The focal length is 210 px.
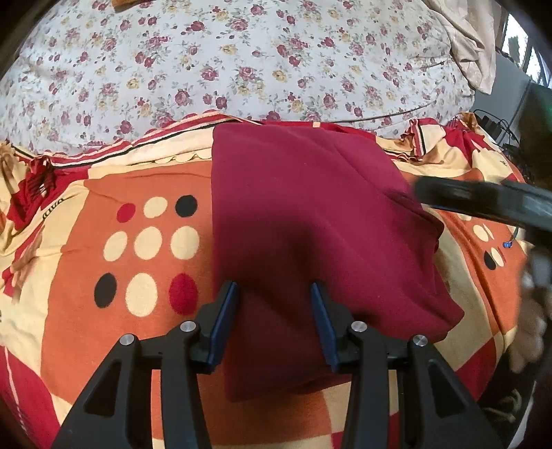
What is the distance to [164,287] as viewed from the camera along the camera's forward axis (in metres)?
0.14

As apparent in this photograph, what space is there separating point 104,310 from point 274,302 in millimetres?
142

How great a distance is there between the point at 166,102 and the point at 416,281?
0.40m

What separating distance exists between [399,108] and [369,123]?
0.10 metres

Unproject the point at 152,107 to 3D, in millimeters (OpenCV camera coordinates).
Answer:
(-201, -202, 258)

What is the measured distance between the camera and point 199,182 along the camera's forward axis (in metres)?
0.24

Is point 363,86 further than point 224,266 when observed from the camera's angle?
Yes

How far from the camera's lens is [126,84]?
8.83 inches

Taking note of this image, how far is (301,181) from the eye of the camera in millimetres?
157

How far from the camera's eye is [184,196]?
0.716 feet

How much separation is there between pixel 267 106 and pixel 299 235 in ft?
0.91

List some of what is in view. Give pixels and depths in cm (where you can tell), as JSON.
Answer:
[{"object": "floral quilt", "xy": [241, 62], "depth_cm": 26.6}, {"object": "blanket", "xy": [86, 328]}, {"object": "dark red folded knit garment", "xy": [310, 249], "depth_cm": 12.9}]

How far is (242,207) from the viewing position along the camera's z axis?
14.2 cm

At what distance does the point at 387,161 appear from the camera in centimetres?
19.3

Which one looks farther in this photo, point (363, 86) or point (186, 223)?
point (363, 86)

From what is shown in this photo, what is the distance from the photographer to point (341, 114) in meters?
0.34

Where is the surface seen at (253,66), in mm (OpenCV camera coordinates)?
(-38, -274, 274)
